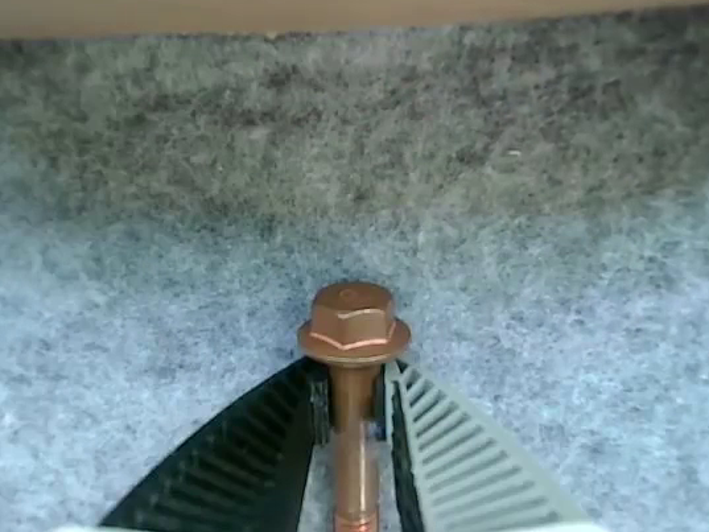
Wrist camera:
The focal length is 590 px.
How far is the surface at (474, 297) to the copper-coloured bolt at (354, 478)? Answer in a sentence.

The vector from the surface at (474, 297) to the copper-coloured bolt at (354, 478) has a length of 42 millimeters.

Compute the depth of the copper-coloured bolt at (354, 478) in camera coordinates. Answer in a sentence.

Along the camera's viewing axis, the copper-coloured bolt at (354, 478) is 115 millimeters out.

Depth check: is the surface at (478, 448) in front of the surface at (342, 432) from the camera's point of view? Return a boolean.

true

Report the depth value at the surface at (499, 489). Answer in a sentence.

The scene depth at the surface at (499, 489) is 85 millimeters.

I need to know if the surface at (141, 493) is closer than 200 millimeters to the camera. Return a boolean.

true

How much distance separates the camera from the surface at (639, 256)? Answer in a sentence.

The camera sees the surface at (639, 256) at a depth of 107 millimeters.

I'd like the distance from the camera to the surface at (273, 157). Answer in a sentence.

The surface at (273, 157) sits 105 millimeters from the camera.

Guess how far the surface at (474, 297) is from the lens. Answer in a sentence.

The distance from the camera to the surface at (474, 297) comes out to 111 millimeters.

